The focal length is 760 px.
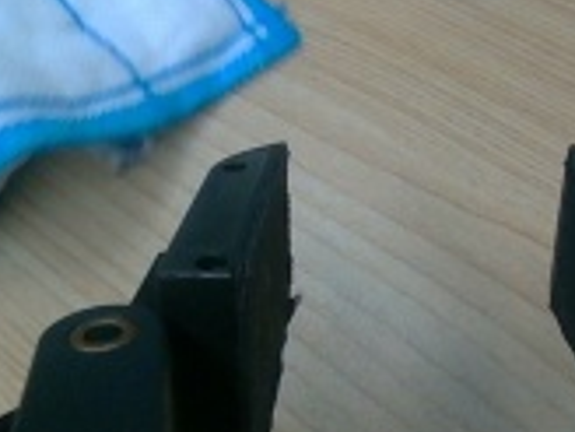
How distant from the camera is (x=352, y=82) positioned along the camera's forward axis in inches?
7.68

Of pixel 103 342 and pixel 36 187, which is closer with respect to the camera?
pixel 103 342

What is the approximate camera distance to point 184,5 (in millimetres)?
197

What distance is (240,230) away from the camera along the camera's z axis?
81mm

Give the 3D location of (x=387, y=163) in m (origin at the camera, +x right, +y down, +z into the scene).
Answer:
(0.024, -0.013, 0.181)

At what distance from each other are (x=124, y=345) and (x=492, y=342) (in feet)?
0.338

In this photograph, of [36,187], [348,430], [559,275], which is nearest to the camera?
[559,275]

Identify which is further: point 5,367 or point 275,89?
point 275,89

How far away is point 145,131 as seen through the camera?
183 millimetres

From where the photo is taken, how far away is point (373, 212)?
173 millimetres

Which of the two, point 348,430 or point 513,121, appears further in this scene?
point 513,121

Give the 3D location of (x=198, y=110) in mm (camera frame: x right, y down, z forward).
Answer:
(-22, -26, 191)

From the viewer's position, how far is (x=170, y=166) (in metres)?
0.182

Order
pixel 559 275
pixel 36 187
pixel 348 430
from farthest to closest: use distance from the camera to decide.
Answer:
pixel 36 187
pixel 348 430
pixel 559 275

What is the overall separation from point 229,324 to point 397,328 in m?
0.089

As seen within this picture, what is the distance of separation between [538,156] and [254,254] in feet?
0.397

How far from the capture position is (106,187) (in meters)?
0.179

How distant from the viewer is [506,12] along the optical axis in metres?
0.208

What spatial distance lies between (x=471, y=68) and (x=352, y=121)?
3.7 cm

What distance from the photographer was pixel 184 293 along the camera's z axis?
2.91 inches

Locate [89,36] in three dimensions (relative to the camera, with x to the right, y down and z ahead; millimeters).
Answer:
(-48, -44, 187)

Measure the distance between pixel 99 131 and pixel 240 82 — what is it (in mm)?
40

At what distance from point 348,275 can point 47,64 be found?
85mm
